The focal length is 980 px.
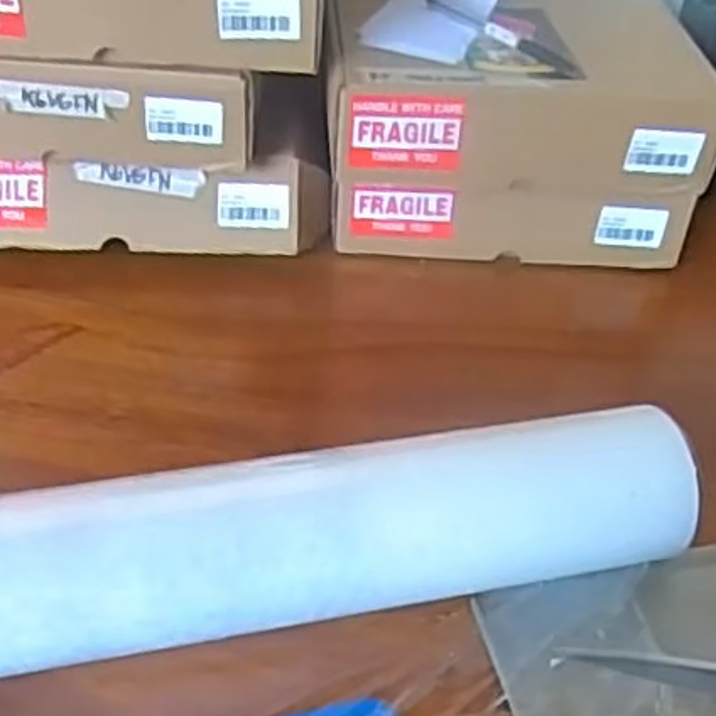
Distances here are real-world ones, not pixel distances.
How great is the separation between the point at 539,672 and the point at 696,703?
7.8cm

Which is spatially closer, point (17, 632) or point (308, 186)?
point (17, 632)

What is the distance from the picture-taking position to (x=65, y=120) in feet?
2.18

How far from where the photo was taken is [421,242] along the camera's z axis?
0.73 meters

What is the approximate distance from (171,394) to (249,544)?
0.695 ft

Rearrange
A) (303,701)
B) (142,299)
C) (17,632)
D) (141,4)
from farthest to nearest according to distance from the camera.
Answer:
(142,299), (141,4), (303,701), (17,632)

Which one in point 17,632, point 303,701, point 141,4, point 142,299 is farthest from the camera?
point 142,299

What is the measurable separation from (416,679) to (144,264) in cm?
36.8

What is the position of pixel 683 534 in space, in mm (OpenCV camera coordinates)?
(166, 90, 494)

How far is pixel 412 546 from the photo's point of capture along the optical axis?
0.46 metres

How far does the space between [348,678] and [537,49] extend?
446mm

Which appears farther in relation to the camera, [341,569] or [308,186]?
[308,186]

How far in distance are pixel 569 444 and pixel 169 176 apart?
0.37m

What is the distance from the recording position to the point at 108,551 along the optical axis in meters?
0.43

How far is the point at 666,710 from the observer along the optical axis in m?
0.46

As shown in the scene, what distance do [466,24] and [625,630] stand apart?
44.4 cm

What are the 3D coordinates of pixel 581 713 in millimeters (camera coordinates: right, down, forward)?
(106, 168, 455)

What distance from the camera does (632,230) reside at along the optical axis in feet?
2.41

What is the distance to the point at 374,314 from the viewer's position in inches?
27.91

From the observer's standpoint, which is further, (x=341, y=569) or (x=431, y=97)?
(x=431, y=97)

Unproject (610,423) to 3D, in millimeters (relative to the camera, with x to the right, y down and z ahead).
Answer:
(124, 32, 481)

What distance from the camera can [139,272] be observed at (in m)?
0.69

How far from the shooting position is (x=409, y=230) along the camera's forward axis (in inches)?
28.72
